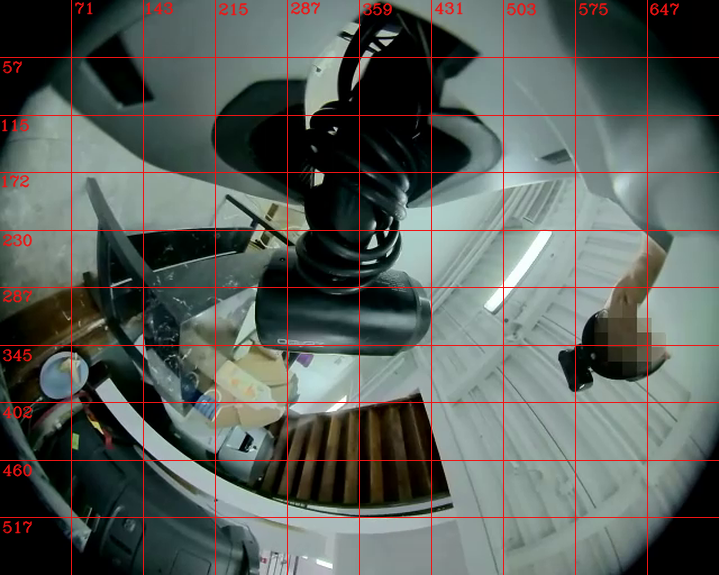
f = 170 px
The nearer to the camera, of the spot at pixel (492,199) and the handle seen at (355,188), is the handle seen at (355,188).
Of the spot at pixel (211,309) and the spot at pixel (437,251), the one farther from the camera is the spot at pixel (437,251).
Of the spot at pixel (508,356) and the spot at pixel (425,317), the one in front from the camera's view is the spot at pixel (425,317).
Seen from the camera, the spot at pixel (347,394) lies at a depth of 3.34 m.
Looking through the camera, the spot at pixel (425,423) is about 1.64 m away.
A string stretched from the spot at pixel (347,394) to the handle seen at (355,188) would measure 4.03 m.
